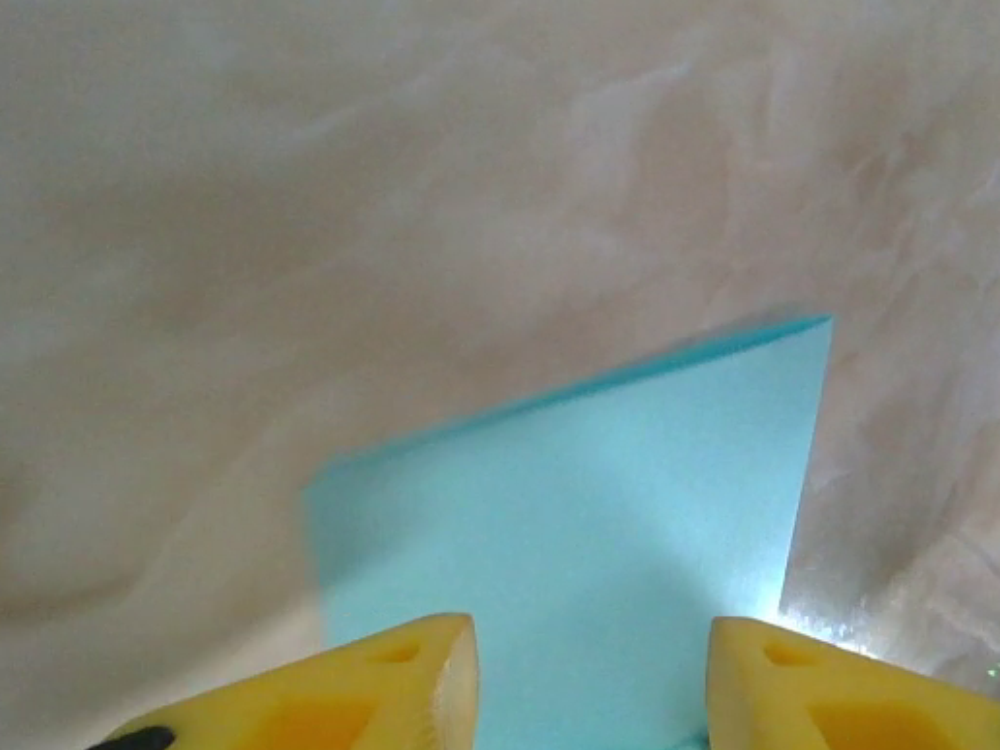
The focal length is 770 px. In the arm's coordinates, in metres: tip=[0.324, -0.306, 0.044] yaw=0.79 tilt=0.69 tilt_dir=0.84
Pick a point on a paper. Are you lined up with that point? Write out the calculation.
Paper: at (599, 487)
Where the gripper would land if lowered vertically: (475, 547)
Gap right in the image ~ 0.023 m
Gap up in the image ~ 0.002 m
Image right, in the arm's axes = (cos(yaw), sin(yaw)) = (cos(0.79), sin(0.79)) = (0.704, 0.710)
Image up, in the arm's axes = (-sin(yaw), cos(yaw)) = (-0.710, 0.704)
Move = gap right * image right + gap up * image up = 0.023 * (0.704, 0.710) + 0.002 * (-0.710, 0.704) = (0.015, 0.018) m
Goal = tip + move = (0.324, -0.306) + (0.015, 0.018) = (0.339, -0.288) m
Length of the move = sqrt(0.015**2 + 0.018**2) = 0.023 m
Lined up (within 0.02 m)? 0.023 >= 0.02, so no
